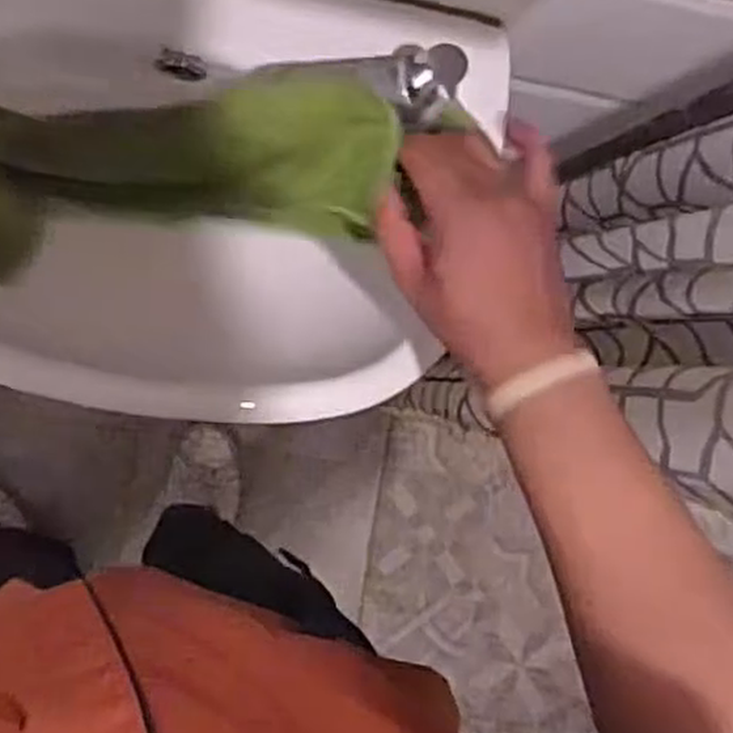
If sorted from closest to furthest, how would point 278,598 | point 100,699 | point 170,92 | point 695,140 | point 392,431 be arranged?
point 100,699 < point 170,92 < point 695,140 < point 278,598 < point 392,431

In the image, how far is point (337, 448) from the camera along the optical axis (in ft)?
4.80

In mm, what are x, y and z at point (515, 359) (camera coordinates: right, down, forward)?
(76, -4, 463)

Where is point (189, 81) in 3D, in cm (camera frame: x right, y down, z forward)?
(-12.0, -19.3, 59.7)

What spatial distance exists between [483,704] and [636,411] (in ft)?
3.39

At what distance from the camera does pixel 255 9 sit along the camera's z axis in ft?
1.92

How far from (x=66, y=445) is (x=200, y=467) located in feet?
0.74

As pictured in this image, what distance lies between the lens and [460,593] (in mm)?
1528

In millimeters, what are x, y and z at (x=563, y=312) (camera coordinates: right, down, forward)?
(103, -28, 476)

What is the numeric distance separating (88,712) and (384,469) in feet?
3.88

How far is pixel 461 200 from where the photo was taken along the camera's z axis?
461 millimetres

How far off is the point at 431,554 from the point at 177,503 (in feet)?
1.48

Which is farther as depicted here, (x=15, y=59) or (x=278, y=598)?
(x=278, y=598)

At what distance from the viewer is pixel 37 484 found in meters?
1.38

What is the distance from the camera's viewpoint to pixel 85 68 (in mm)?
572

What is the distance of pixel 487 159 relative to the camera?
18.82 inches

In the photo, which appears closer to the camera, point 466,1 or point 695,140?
point 466,1

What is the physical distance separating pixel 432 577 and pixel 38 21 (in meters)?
1.18

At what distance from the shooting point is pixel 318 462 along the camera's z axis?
1.46m

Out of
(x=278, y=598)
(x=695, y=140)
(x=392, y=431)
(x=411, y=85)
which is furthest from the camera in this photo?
(x=392, y=431)

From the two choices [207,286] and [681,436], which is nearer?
[681,436]

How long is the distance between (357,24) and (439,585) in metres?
1.11

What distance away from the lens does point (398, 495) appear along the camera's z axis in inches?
59.64
